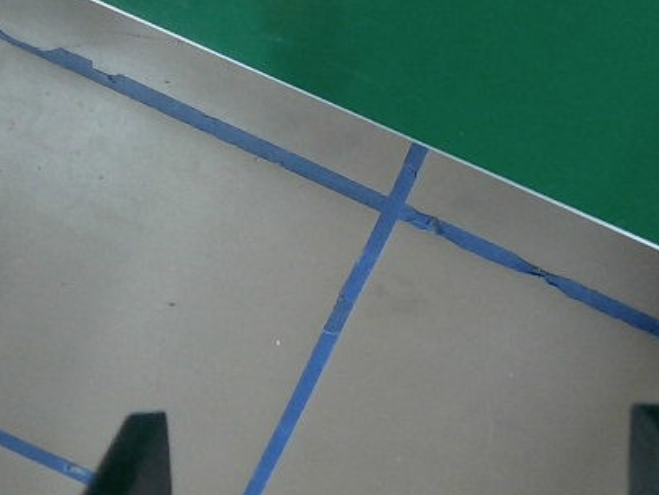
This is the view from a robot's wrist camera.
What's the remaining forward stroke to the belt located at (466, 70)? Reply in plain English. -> Ignoring sideways offset, the belt located at (466, 70) is ahead of the fingertips along the tool axis by 197mm.
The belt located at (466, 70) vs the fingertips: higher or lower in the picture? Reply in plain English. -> The belt located at (466, 70) is higher in the picture.
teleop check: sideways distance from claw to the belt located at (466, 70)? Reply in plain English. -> In the left-right direction, the belt located at (466, 70) is displaced from the claw by 46mm to the right.
